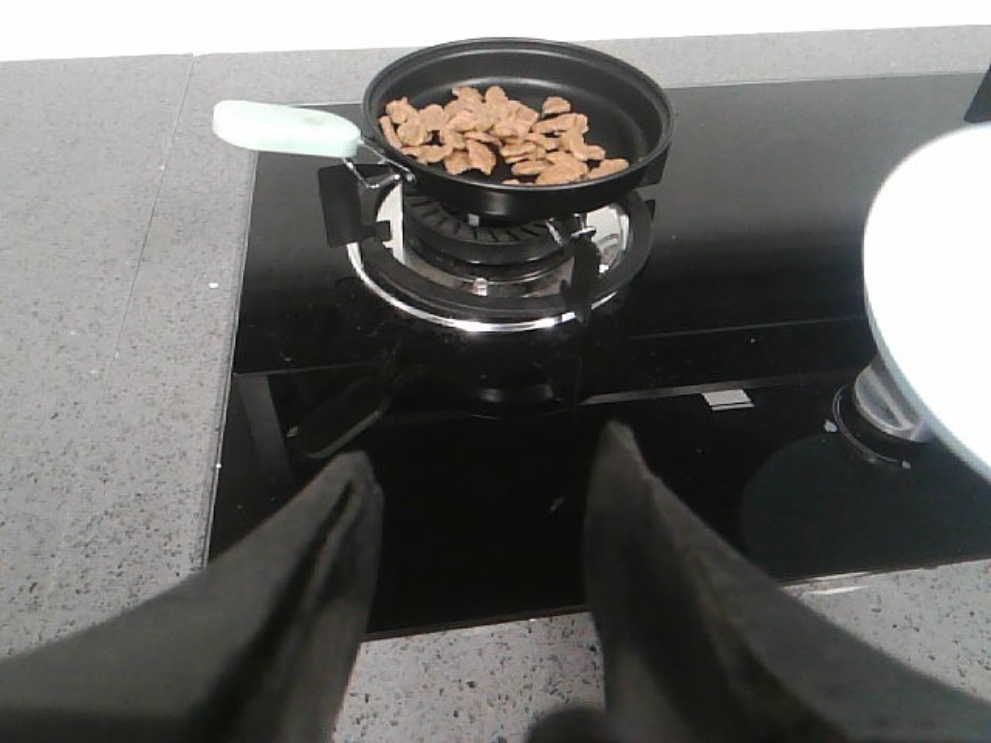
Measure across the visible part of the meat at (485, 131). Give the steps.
True span ~ 12.2 cm
Opposite edges: (385, 115), (606, 152)
Span in the image = sqrt((606 - 385)**2 + (152 - 115)**2) = 224 px
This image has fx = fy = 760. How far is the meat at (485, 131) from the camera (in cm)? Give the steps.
Distance = focal length * true span / span in the image = 760 * 12.2 / 224 = 41.4 cm
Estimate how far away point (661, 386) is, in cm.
38.3
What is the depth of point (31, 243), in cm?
45.5
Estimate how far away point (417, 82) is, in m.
0.445
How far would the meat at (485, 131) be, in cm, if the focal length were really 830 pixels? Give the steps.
Distance = focal length * true span / span in the image = 830 * 12.2 / 224 = 45.2 cm
